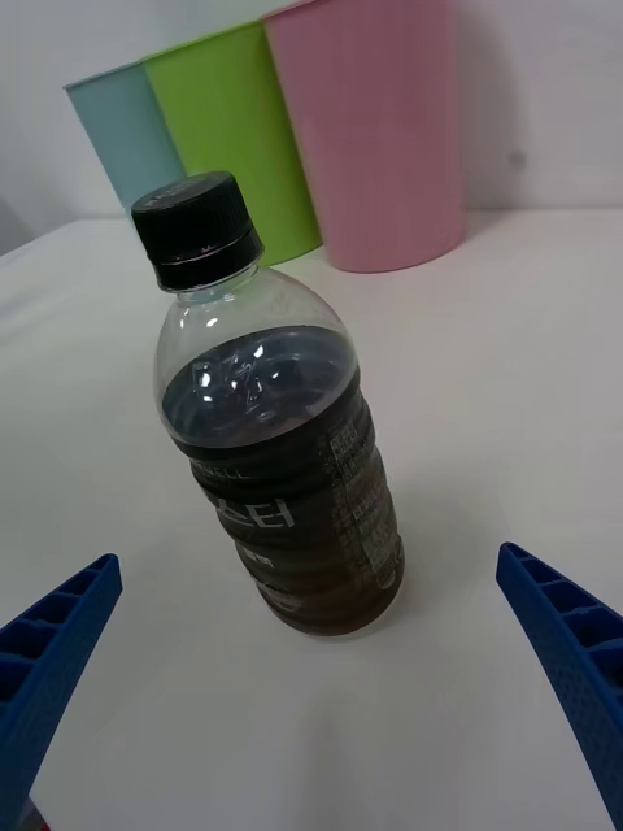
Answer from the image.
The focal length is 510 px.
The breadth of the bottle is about 6.3 cm.
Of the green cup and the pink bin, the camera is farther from the green cup.
